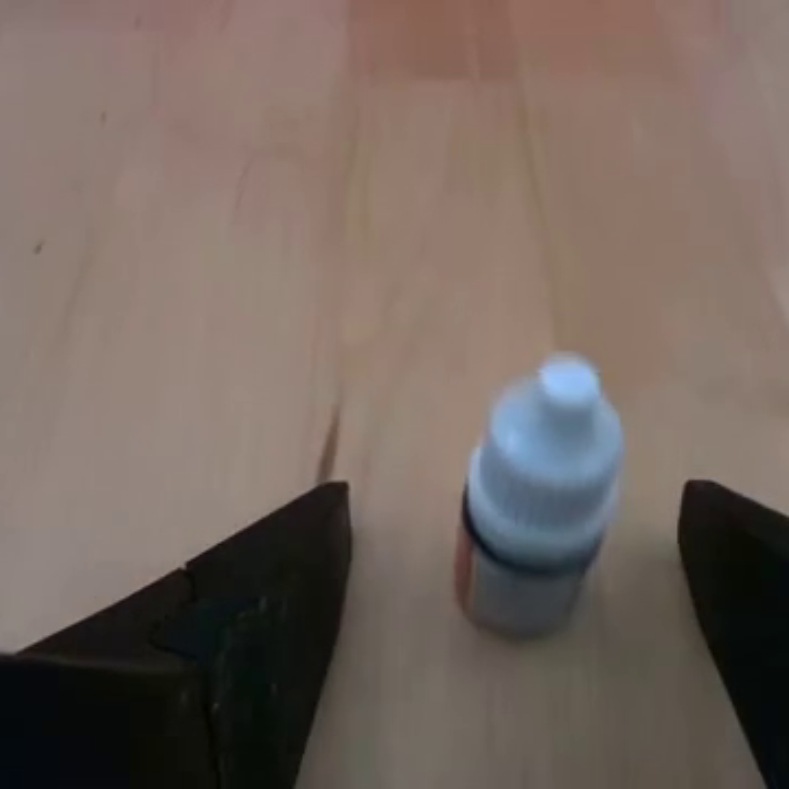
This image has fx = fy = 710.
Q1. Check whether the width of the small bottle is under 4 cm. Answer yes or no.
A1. yes

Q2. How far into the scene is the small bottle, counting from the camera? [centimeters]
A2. ~7.3 cm

